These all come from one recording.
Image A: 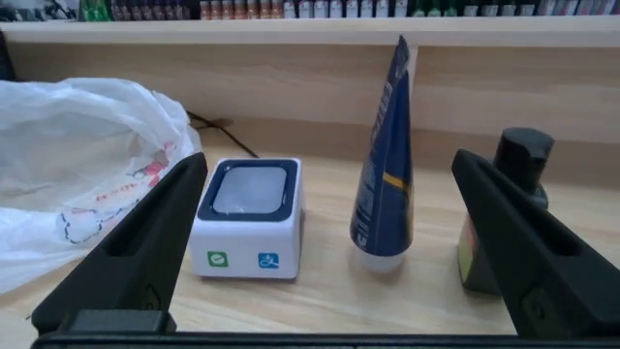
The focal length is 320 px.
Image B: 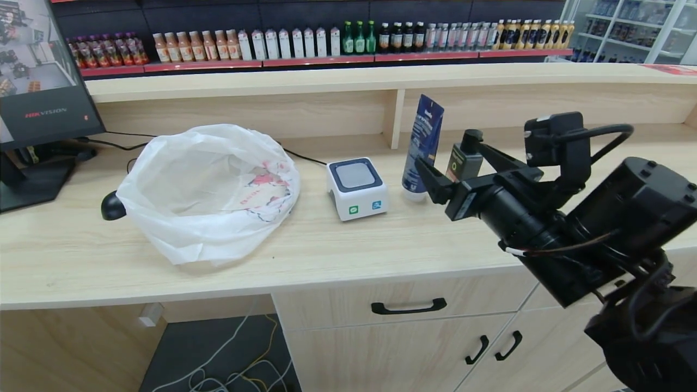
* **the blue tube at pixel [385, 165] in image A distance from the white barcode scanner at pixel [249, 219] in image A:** 128 millimeters
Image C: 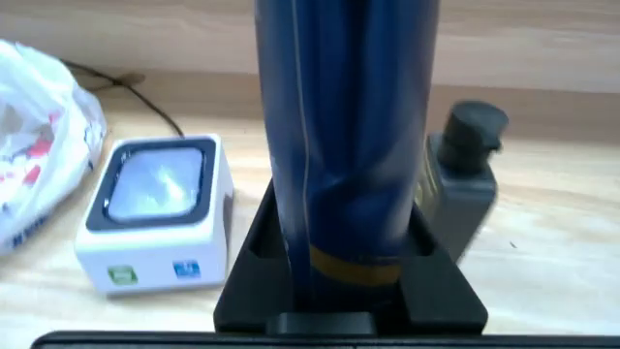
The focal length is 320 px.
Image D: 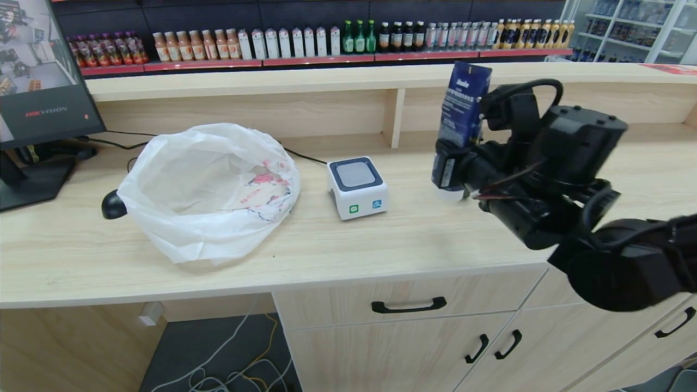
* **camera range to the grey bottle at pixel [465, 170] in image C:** 189 millimeters
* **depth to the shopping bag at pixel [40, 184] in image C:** 288 millimeters
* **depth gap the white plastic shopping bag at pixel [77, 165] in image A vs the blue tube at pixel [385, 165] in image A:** 260 millimeters
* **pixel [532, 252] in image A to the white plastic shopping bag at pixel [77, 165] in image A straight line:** 578 millimeters
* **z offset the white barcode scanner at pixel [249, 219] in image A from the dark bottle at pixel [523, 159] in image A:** 68 millimeters
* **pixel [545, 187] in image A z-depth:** 406 millimeters
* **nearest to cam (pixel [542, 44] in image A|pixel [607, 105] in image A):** pixel [542, 44] in image A
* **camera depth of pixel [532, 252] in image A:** 77 millimeters
